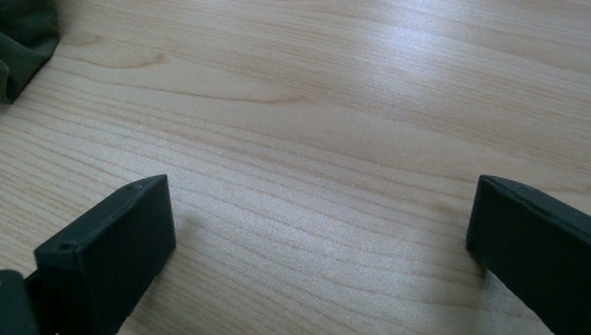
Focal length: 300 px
Query: Which is the more faraway one, the point at (558,62) or the point at (154,217)?
Result: point at (558,62)
Query: Let me check the distance from the point at (353,166) to the point at (120,59). Use inches. No need to be exact. Leave out the unit.
Result: 4
Query: What is the distance between the point at (558,62) and the point at (255,48), measured point to point? Use inches. No need to be exact. Leave out the unit.
Result: 5
Query: Determine whether the point at (255,48) is positioned farther from the camera than the point at (353,166).
Result: yes
Query: Please estimate how far the point at (66,131) lies from the point at (154,217). Use inches. No need to be exact. Leave out the unit.
Result: 3
Query: Give me the depth of the point at (66,131). Use inches. No need to be exact. Leave out the unit.
Result: 5
